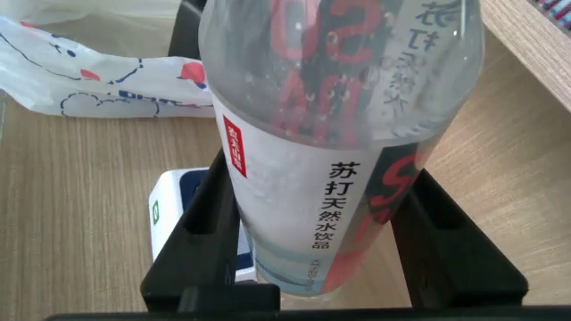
Estimate the real-world distance between point <129, 52> and point <191, 30>. I need it in centimetres. Round it. Digits only.
8
How far away from the viewer does point <129, 52> sit in centimetres? Round it. Digits only.
33
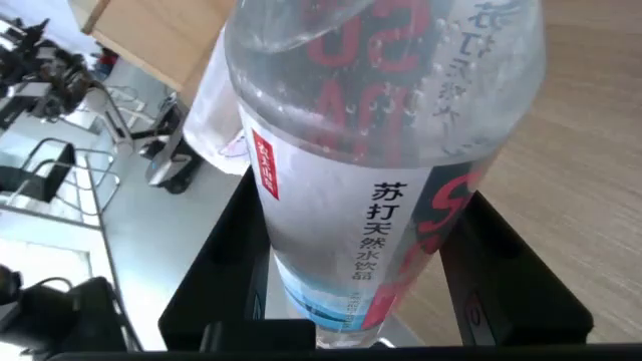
Estimate the real-world distance between point <538, 148> and point <204, 182>. I need it in centimetres. Round it. Digits only.
187
How far away from the viewer does point <224, 104> sit in centimetres? Round it. Digits only.
61
